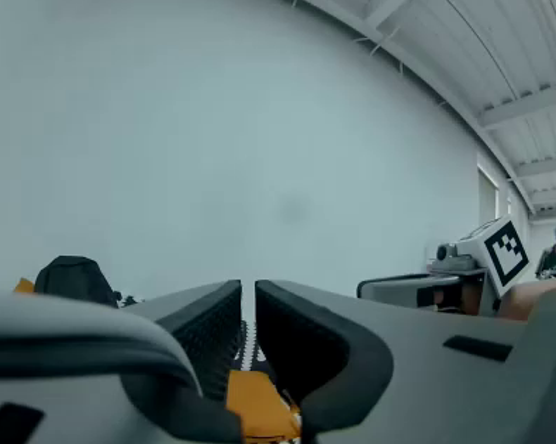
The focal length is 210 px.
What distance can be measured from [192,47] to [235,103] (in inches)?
16.57

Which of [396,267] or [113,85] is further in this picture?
[396,267]

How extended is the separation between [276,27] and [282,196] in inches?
43.71

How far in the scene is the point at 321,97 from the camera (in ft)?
3.81

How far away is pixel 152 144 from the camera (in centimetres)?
81.1

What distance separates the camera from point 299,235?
1128 mm

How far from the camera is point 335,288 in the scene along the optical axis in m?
1.24

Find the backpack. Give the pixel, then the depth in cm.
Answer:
(73,278), 54.7 cm

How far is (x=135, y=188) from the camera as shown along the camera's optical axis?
2.621 feet

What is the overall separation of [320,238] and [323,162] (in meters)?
0.42

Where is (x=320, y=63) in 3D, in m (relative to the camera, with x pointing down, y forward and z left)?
(-1.019, 1.154, -0.312)

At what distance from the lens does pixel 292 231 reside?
1.11 metres

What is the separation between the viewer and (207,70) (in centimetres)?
87.9

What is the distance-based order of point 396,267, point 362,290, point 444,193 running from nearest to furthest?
point 362,290
point 396,267
point 444,193

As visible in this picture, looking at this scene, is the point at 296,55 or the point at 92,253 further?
the point at 296,55

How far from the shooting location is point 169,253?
87.7 cm

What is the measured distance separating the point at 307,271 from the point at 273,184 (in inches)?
19.66

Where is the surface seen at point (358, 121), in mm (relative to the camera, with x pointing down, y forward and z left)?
(-643, 1277, -549)
